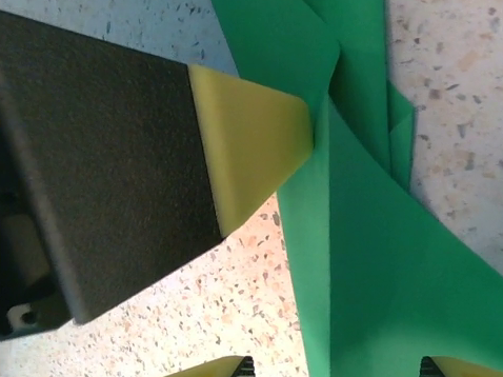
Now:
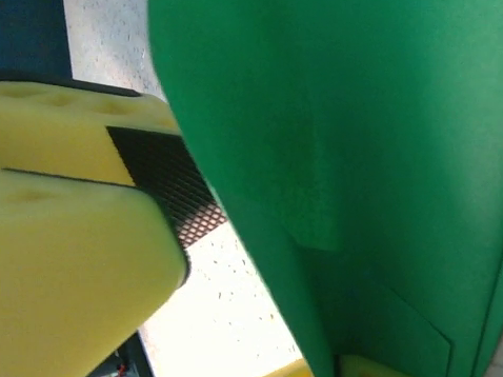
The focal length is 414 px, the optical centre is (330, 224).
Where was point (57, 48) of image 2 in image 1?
out of view
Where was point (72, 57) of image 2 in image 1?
out of view
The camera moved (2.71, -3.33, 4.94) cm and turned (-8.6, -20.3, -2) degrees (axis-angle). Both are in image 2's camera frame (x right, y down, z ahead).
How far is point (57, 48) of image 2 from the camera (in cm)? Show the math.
Same point in image 1: out of view, so can't triangulate
Depth ≈ 47.4 cm
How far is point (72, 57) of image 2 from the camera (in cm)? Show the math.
Same point in image 1: out of view, so can't triangulate
Depth ≈ 46.7 cm
